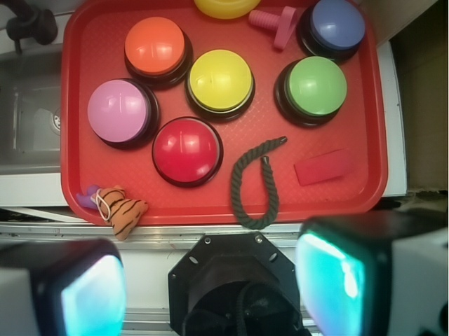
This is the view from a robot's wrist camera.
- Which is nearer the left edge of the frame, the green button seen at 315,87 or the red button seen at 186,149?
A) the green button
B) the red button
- B) the red button
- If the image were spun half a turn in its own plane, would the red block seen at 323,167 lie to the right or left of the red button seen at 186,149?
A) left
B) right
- A) left
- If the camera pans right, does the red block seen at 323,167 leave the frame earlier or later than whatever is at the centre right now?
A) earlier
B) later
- B) later
